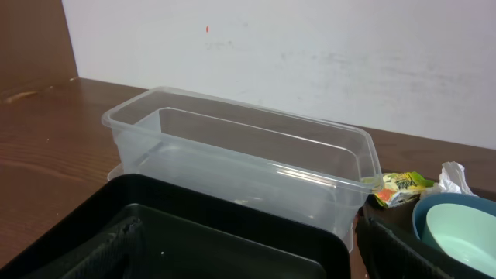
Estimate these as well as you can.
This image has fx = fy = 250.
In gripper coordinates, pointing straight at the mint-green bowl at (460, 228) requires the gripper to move down.
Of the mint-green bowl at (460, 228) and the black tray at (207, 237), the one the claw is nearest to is the black tray.
